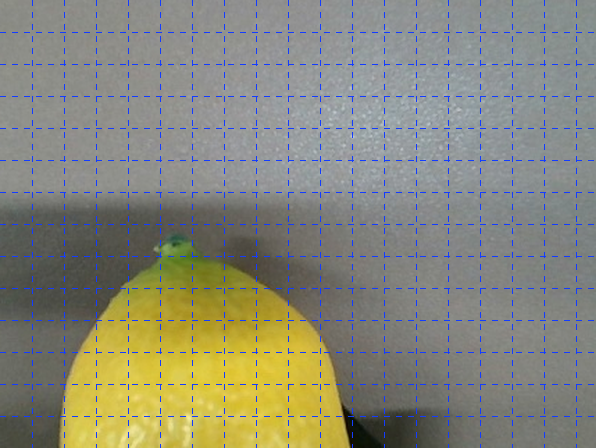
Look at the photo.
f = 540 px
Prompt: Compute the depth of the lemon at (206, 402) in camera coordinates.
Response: Roughly 0.097 m.

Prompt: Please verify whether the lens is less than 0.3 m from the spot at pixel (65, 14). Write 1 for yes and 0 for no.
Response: 1

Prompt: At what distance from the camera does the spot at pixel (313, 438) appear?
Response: Looks like 0.102 m.

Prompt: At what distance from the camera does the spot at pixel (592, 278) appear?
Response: I'd say 0.152 m.

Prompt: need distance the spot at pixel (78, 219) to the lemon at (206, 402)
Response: Close to 0.070 m.

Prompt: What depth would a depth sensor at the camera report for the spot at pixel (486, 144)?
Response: I'd estimate 0.147 m.

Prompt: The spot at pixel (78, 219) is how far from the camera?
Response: About 0.141 m from the camera.

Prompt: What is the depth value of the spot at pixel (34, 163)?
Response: It's about 0.139 m away.

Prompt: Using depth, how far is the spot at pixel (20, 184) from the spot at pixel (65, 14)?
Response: I'd say 0.047 m.

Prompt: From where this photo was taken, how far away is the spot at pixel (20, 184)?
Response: The depth is 0.139 m.

